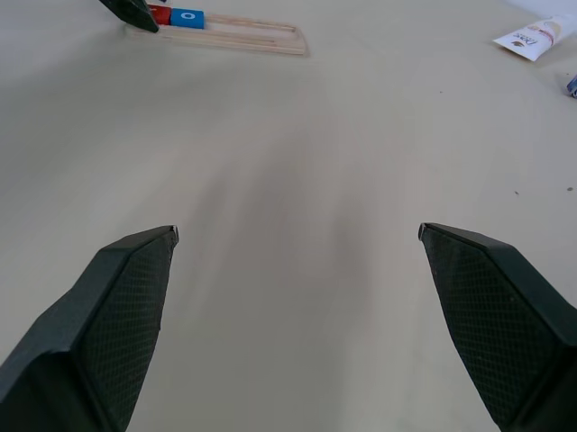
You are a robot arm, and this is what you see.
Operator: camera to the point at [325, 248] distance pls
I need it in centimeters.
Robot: about 20.4 cm
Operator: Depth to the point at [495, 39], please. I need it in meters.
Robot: about 0.471 m
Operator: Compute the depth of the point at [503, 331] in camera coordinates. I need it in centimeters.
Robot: about 6.6 cm
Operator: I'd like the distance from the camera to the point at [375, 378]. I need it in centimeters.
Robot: about 15.2 cm
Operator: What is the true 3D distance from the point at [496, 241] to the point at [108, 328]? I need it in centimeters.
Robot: about 8.1 cm
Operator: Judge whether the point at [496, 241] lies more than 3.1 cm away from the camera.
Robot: yes
